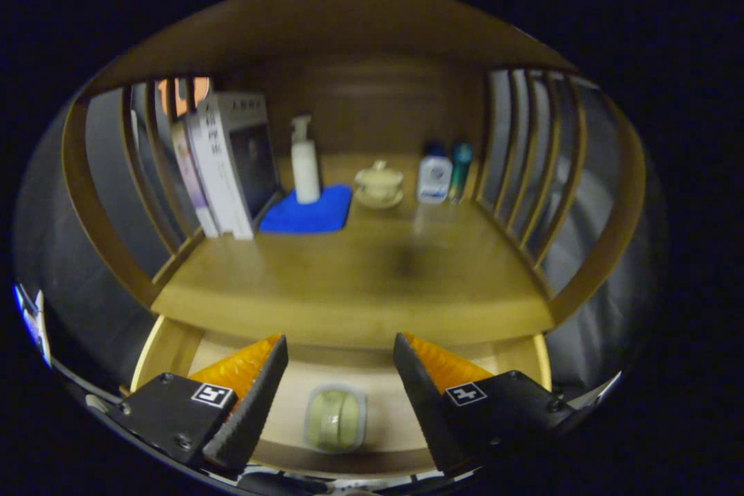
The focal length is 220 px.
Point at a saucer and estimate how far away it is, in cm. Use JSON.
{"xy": [380, 202], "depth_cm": 38.2}
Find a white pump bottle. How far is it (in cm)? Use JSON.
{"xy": [304, 162], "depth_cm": 36.8}
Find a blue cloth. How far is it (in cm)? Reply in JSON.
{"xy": [308, 212], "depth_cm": 36.5}
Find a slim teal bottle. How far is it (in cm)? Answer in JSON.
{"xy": [460, 172], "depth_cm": 36.8}
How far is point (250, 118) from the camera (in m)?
0.28
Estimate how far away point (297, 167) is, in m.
0.38
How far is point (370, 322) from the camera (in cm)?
20.4
